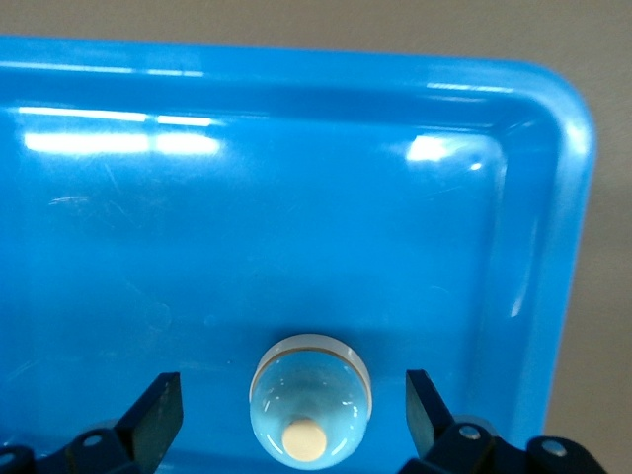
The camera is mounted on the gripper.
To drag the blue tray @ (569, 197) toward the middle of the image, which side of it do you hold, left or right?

left

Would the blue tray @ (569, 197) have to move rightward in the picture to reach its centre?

no

